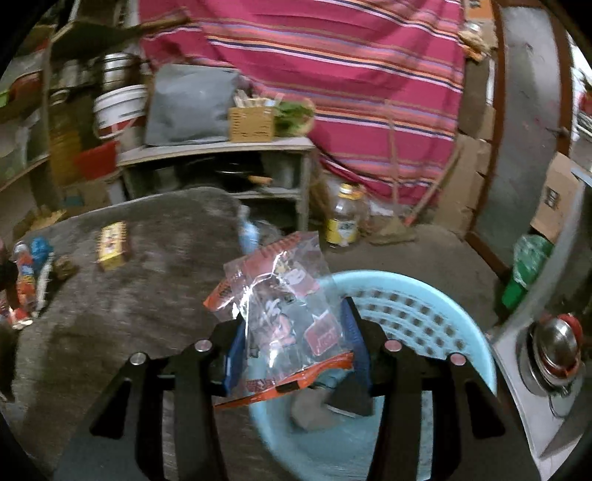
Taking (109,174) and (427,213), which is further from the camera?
(427,213)

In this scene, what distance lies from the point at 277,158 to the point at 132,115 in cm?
75.0

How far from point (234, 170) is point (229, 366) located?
2.699ft

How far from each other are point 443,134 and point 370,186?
24.26 inches

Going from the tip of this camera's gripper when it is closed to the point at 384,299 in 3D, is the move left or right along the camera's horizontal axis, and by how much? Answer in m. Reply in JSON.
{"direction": "right", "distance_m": 0.115}

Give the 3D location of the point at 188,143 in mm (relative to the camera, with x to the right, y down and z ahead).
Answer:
(-430, -394, 769)

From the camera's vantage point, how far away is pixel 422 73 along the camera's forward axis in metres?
0.885

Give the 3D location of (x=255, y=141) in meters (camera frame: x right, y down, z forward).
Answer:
(-0.143, -0.353, 0.732)

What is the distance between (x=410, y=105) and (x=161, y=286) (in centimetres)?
140.2

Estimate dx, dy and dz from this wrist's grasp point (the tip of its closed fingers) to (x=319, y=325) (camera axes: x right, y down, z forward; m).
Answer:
(0.010, 0.005, -0.020)

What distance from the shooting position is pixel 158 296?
232mm

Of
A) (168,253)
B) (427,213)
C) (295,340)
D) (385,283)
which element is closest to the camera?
(295,340)

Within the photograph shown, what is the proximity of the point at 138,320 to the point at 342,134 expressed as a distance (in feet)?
3.931

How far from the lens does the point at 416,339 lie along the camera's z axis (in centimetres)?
27.0

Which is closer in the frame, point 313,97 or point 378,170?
point 313,97

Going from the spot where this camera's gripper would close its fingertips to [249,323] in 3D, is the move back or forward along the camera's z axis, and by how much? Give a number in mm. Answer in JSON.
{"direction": "back", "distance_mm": 20}

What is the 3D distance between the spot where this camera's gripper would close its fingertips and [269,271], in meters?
0.026

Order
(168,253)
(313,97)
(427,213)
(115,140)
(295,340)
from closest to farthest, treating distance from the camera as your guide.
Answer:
(295,340) → (168,253) → (115,140) → (313,97) → (427,213)

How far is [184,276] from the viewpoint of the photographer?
0.261 meters

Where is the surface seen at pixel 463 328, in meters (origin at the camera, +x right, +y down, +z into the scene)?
(0.201, 0.103, 0.206)

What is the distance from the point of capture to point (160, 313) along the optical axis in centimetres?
21.0

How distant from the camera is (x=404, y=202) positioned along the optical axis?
1.319 m

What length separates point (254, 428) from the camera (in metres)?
0.131

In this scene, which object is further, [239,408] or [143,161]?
[143,161]

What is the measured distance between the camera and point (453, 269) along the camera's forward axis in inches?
41.27

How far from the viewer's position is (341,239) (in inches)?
43.55

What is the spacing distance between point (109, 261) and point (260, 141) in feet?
2.064
